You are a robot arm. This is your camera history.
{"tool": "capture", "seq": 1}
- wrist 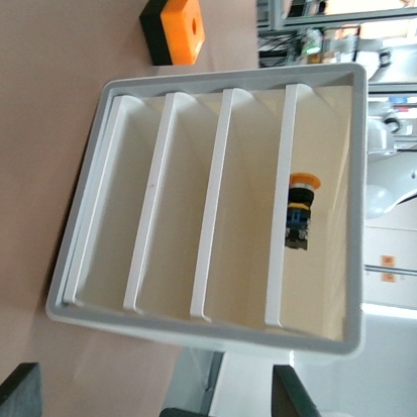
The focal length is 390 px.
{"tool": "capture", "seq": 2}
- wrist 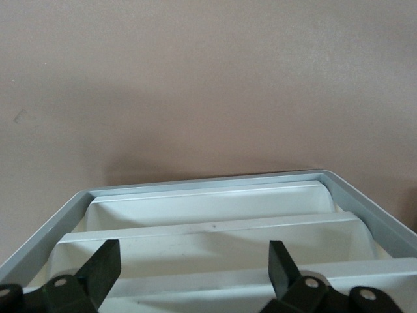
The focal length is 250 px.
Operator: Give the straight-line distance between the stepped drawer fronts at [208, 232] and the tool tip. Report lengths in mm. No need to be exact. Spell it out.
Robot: forty-one millimetres
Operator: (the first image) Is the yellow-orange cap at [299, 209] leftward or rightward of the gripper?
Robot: right
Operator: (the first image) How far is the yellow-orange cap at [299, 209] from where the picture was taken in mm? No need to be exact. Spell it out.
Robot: four hundred five millimetres
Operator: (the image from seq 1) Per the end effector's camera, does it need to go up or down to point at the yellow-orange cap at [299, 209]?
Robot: up
